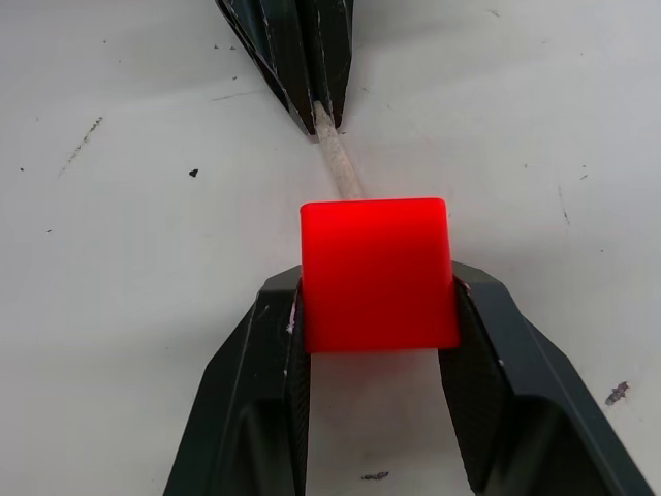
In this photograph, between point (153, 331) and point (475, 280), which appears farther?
point (153, 331)

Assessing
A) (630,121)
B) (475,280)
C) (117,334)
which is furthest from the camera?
(630,121)

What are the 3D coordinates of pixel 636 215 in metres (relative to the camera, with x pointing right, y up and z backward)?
(0.084, 0.008, -0.110)

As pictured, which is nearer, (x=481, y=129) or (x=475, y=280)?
(x=475, y=280)

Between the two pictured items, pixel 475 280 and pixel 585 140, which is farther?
pixel 585 140

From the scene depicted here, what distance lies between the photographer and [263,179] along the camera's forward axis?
0.110 m

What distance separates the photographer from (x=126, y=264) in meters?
0.103

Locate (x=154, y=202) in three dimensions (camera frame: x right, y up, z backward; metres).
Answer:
(-0.047, 0.011, -0.107)

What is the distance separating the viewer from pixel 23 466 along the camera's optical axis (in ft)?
0.294

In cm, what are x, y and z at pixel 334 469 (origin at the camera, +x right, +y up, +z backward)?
(0.1, -4.9, -8.8)

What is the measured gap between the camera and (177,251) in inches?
4.08

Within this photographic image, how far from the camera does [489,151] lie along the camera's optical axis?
114 mm

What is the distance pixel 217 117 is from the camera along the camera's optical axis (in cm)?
11.5

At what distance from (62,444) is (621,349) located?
0.135 meters

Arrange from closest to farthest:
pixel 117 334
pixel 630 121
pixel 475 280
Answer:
pixel 475 280
pixel 117 334
pixel 630 121

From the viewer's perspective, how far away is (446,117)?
0.116 meters

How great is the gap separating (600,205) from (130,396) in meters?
0.131

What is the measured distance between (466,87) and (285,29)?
5.6 cm

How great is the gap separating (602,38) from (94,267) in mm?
163

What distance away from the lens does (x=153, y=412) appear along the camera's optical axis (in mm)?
93

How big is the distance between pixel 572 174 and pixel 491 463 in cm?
8.4

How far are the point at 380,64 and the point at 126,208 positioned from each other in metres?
0.083

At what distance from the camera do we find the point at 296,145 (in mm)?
113
